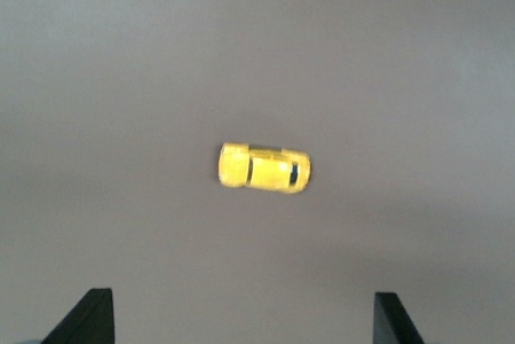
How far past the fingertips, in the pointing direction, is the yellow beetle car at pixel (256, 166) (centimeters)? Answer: 33.0 centimeters
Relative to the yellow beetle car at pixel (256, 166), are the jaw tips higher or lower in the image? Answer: lower
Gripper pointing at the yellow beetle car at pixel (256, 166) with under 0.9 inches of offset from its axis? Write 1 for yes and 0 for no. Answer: 1
